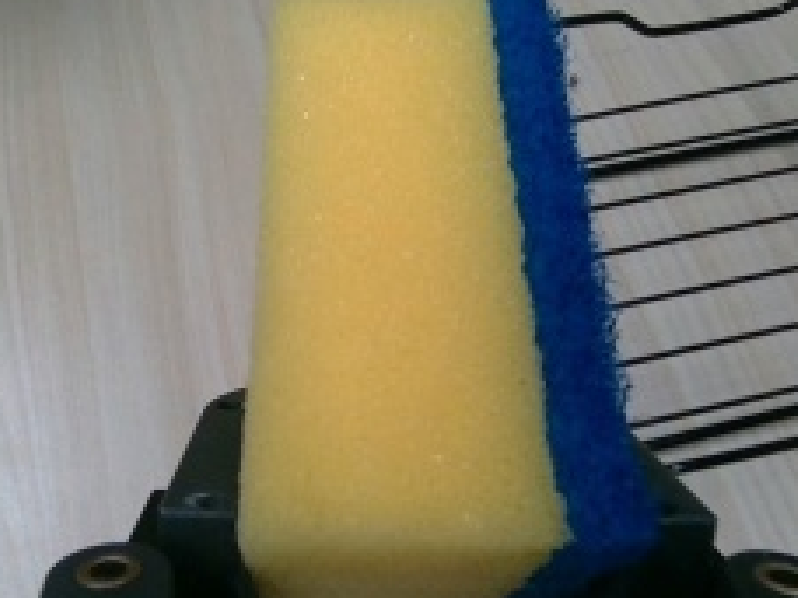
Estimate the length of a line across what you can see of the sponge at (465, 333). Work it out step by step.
Actual size ≈ 3.1 cm
Opposite edges: (257, 333), (610, 333)
Size in the image = 610 - 257 = 353 px
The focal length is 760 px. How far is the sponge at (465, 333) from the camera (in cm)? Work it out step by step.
Depth = focal length * actual size / size in the image = 760 * 3.1 / 353 = 6.7 cm
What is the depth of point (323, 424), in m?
0.06
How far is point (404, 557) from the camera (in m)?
0.06
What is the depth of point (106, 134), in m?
0.29
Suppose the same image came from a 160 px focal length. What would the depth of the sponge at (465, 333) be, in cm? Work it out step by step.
Depth = focal length * actual size / size in the image = 160 * 3.1 / 353 = 1.4 cm
